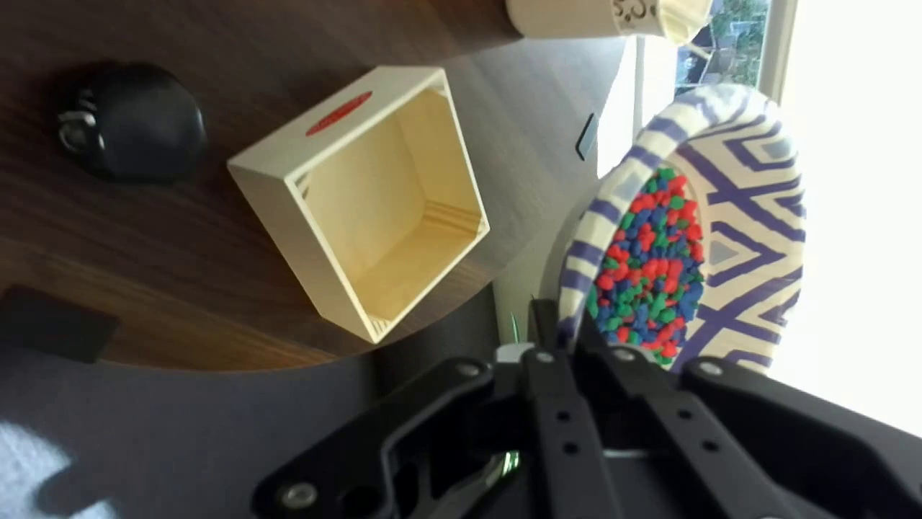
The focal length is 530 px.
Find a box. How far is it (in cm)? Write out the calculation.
Location: (277, 231)
Edge pixels: (323, 100), (438, 282)
Apparent size = √((438 − 323)² + (282 − 100)²) = 215 px
True size ≈ 14.2 cm
Distance from the camera = focal length × true size ÷ apparent size = 530 × 14.2 ÷ 215 = 35.0 cm
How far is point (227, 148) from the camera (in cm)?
30.8
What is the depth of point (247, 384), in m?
1.003
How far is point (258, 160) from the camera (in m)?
0.298
